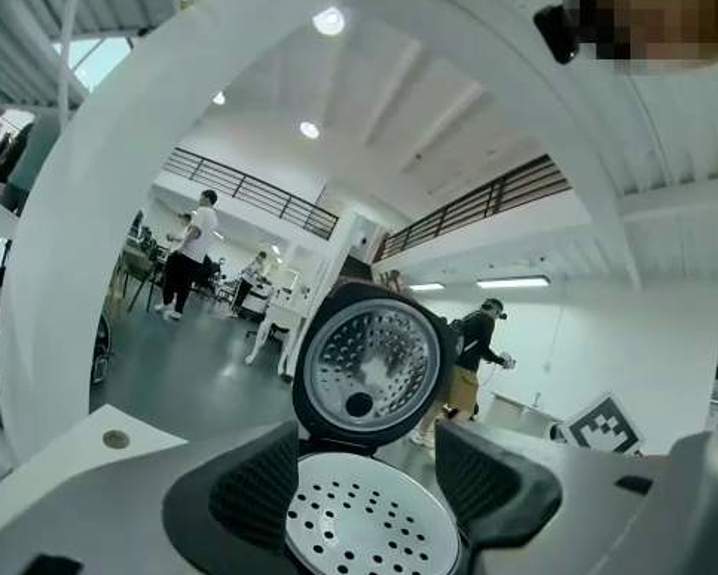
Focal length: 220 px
- how far the spot at pixel (540, 345) from the spot at pixel (434, 349)
(A) 0.9 meters (B) 5.9 meters (C) 3.1 meters (D) 1.6 meters
- C
- Is the spot at pixel (434, 349) or is the spot at pixel (219, 424) the farther one from the camera?
(A) the spot at pixel (434, 349) (B) the spot at pixel (219, 424)
- B
- If I drew a straight line from the spot at pixel (526, 253) to the spot at pixel (289, 413), how long would it be?
(A) 1.4 meters (B) 3.1 meters (C) 2.1 meters
- B
- What's the spatial distance between the spot at pixel (298, 161) and the spot at pixel (452, 184)?
(A) 21.1 meters (B) 7.1 meters (C) 4.1 meters (D) 12.2 meters
- C
- What distance separates the spot at pixel (298, 161) from the camera?
(A) 5.6 meters (B) 10.2 meters
- A
- Need to know if the spot at pixel (289, 413) is further from the camera than the spot at pixel (526, 253).
(A) No (B) Yes
- A
- Which of these two is further from the camera: the spot at pixel (540, 345), the spot at pixel (452, 184)?
(A) the spot at pixel (540, 345) (B) the spot at pixel (452, 184)
- B
